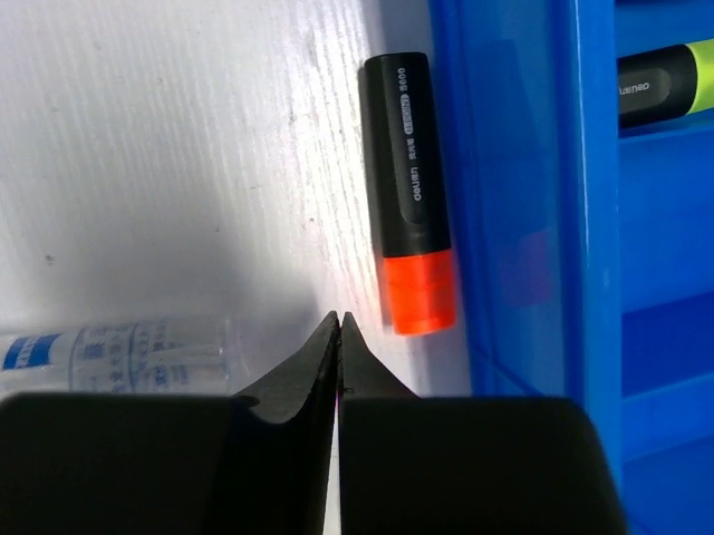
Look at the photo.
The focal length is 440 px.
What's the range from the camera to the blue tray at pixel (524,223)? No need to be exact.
12 cm

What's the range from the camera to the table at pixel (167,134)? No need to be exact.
15 cm

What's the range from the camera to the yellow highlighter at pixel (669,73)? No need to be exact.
16 cm

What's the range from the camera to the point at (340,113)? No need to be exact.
16 cm

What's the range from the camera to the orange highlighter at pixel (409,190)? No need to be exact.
16 cm

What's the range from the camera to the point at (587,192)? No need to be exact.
10 cm

